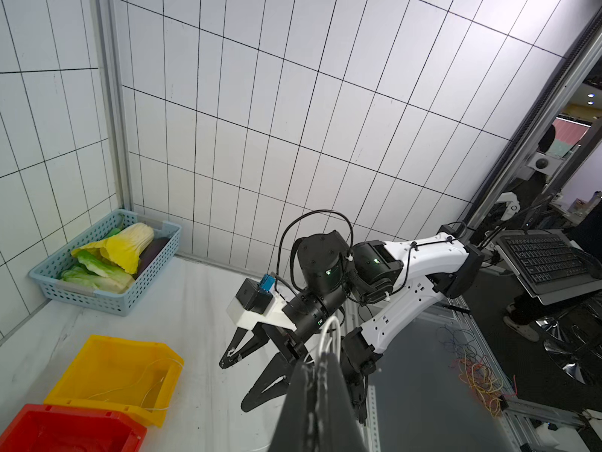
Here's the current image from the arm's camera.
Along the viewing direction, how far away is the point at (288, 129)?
Approximately 66.2 centimeters.
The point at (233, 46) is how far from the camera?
It's roughly 58.2 centimeters from the lens.
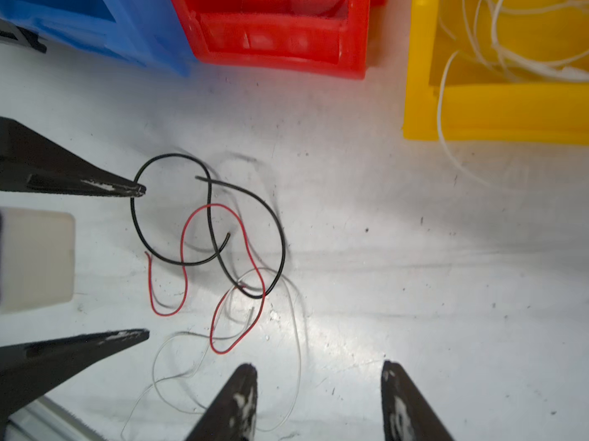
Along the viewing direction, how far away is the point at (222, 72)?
Approximately 22.9 centimeters.
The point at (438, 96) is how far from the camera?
It's roughly 13.2 centimeters from the lens.
